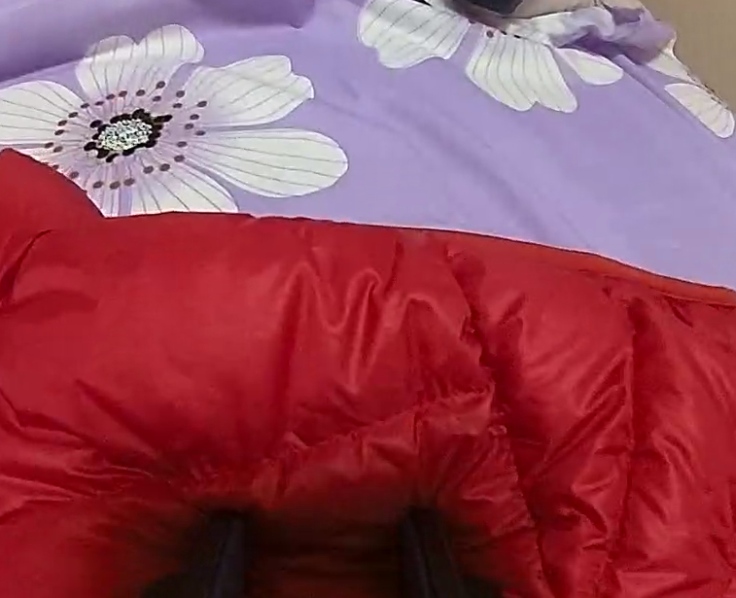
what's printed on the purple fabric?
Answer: big white flowers with thin lines on the petals
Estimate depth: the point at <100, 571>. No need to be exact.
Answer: 0.10 m
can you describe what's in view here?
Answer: a shiny red padded item, maybe a jacket or quilt, is spread across the lower part of the view. behind it is a light purple fabric printed with big white flowers. two dark gripper fingers poke in at the bottom edge, over the red material.
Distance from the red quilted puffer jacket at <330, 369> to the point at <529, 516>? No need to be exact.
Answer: 0.06 m
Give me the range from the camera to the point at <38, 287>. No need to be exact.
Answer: 0.13 m
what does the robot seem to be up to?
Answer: probably handling or folding a padded item
